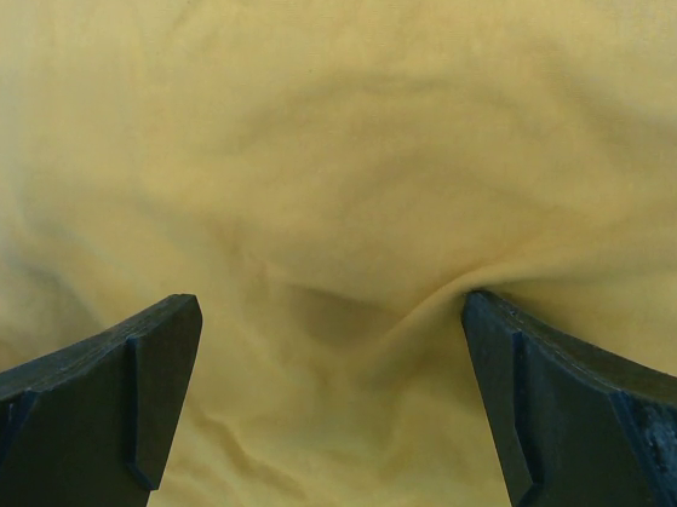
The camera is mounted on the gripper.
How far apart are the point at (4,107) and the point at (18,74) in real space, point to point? Approximately 2cm.
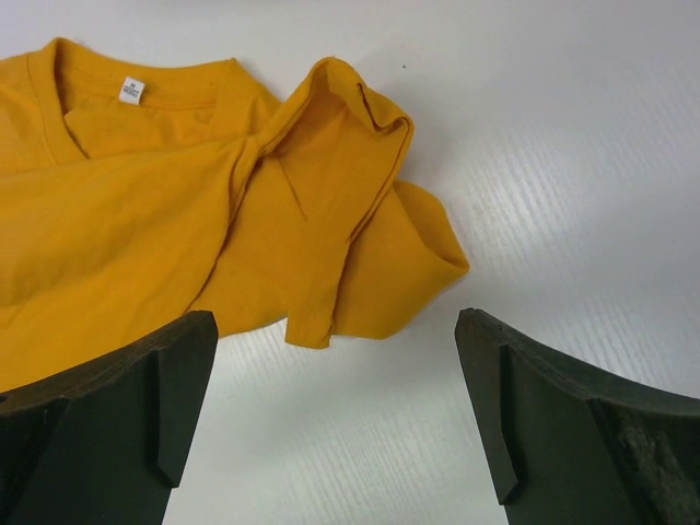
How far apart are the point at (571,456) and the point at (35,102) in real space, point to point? Approximately 37cm.
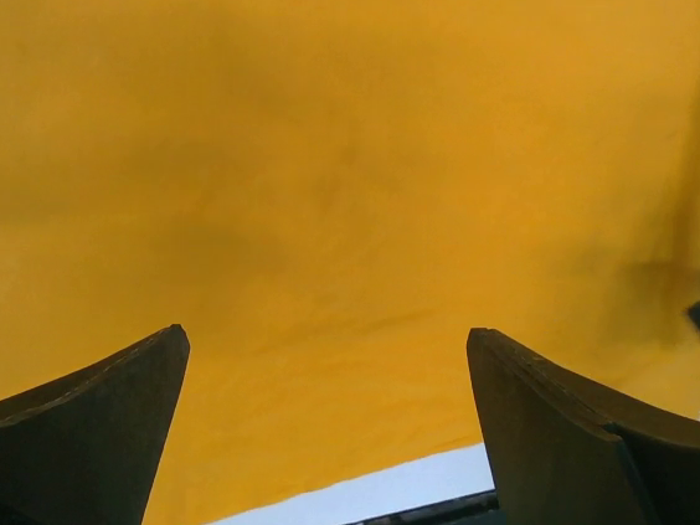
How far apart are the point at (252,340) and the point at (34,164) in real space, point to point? Approximately 12cm.
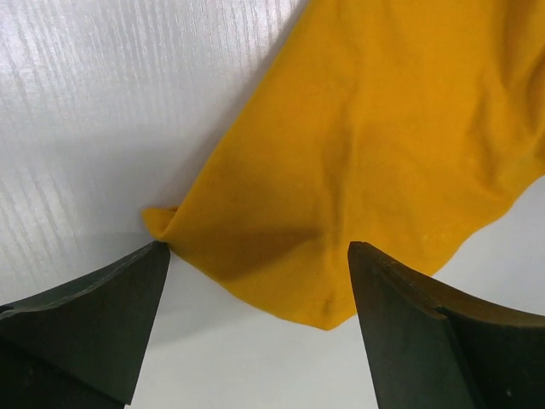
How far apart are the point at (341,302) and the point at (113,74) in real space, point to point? Approximately 16cm.
